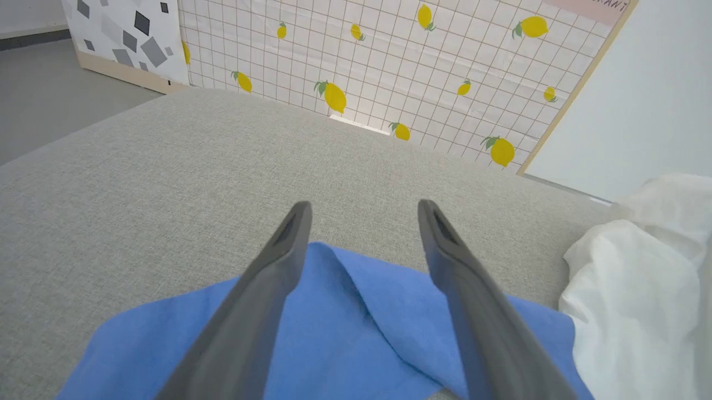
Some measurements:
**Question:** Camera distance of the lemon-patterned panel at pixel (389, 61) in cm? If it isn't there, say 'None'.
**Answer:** approx. 83.7cm

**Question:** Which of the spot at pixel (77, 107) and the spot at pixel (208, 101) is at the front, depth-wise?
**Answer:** the spot at pixel (208, 101)

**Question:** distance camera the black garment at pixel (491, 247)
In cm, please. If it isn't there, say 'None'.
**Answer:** None

